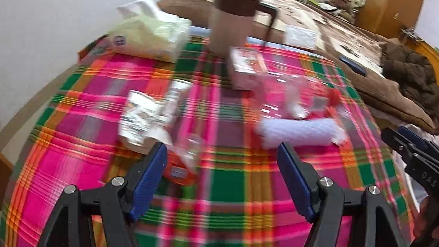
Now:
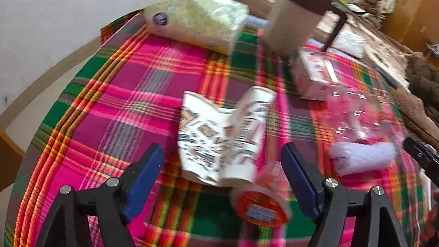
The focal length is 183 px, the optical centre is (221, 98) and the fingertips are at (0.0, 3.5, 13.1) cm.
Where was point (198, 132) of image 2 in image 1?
[136, 116]
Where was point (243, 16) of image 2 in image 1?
[184, 28]
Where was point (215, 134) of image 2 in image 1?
[150, 117]
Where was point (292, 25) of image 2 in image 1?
[227, 30]
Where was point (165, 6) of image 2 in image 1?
[122, 29]
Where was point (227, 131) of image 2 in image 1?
[159, 115]
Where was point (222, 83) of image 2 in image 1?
[164, 84]
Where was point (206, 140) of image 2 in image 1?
[141, 120]
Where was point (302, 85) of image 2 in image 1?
[233, 78]
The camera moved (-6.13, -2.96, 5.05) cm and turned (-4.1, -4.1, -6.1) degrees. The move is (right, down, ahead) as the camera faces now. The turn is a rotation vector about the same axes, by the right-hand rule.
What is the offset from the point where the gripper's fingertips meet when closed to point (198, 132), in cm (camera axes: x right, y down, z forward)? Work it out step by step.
Match in image 1: (136, 116)
Lens distortion: too large to triangulate
Depth ≈ 13.9 cm
Right of the camera = (x − centre x) × depth / focal length = (198 − 221) × 13.9 / 183 = -1.7 cm
Down from the camera = (y − centre y) × depth / focal length = (132 − 98) × 13.9 / 183 = 2.6 cm
Offset = (right, down, depth) − fingertips = (-1.7, 2.6, 13.9) − (0.0, 3.5, 13.1) = (-1.7, -0.9, 0.8) cm
Would closing now pinch that exact spot? maybe
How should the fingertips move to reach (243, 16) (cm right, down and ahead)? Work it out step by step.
Match in image 1: (184, 28)
Lens distortion: too large to triangulate
Depth ≈ 24.4 cm
Right of the camera ≈ 3.2 cm
Down from the camera ≈ -11.9 cm
Offset = (right, down, depth) − fingertips = (3.2, -11.9, 24.4) − (0.0, 3.5, 13.1) = (3.2, -15.4, 11.3) cm
Would closing now pinch that exact spot? no
